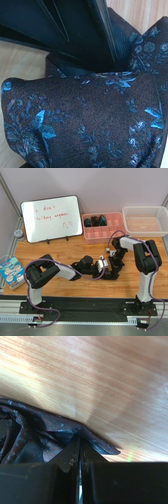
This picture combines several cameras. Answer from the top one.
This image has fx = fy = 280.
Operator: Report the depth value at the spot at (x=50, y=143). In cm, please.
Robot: 9.0 centimetres
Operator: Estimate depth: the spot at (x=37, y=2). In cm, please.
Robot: 12.9 centimetres
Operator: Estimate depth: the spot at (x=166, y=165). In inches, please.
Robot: 6.5 inches
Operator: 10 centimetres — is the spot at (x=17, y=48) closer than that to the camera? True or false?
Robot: False
